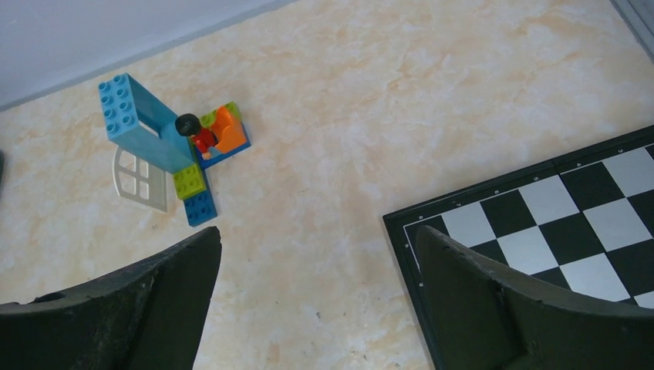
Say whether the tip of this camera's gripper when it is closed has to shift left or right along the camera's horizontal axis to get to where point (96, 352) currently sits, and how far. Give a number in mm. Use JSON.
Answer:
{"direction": "left", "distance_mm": 42}

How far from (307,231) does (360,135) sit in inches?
4.75

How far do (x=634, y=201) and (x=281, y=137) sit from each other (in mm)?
339

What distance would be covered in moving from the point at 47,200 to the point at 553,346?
1.880ft

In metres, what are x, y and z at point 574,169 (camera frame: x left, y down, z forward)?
(-0.219, -0.016, 0.291)

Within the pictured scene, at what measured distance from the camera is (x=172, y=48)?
483 millimetres

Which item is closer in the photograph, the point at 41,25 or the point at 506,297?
the point at 506,297

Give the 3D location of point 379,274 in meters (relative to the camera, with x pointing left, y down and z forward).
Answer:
(-0.050, 0.083, 0.321)

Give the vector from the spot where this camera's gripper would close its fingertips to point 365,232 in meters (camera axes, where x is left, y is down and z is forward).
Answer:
(-0.043, 0.025, 0.187)

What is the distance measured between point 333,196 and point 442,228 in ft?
0.377

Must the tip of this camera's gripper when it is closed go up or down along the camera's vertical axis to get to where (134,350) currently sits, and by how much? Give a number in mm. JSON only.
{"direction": "down", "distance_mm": 19}

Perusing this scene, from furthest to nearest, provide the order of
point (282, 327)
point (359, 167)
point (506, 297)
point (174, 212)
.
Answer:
point (174, 212), point (359, 167), point (282, 327), point (506, 297)

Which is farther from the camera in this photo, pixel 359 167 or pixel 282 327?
pixel 359 167

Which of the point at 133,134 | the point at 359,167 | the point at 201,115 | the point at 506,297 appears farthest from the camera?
the point at 201,115

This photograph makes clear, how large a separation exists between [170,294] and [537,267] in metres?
0.283

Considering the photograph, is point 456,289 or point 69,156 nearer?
point 456,289

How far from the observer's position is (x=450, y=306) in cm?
10.8

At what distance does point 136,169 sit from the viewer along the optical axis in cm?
32.9

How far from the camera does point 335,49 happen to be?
41.5 centimetres

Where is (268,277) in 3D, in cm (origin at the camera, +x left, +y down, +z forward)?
(6.1, 9.4, 34.5)

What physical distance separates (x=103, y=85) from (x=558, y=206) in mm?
428

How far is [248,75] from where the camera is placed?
0.434 meters

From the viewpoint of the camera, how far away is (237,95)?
0.428 metres

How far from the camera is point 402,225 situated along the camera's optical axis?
1.019 ft

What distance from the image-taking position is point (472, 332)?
9.3 centimetres

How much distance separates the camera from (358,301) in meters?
0.317

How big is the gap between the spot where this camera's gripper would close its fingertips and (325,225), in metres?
0.200
